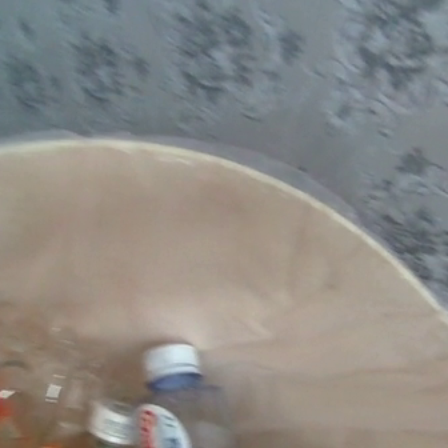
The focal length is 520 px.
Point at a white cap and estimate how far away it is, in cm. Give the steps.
Pixel: (166, 360)
Opposite edges: (144, 365), (198, 355)
Apparent size = √((198 − 144)² + (365 − 355)²) = 55 px
Physical size ≈ 3.2 cm
Depth = focal length × physical size / apparent size = 520 × 3.2 / 55 = 30.3 cm
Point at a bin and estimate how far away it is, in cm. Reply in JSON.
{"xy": [148, 243], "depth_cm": 22.4}
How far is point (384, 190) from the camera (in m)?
0.193
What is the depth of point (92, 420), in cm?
30.7
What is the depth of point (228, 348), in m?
0.284
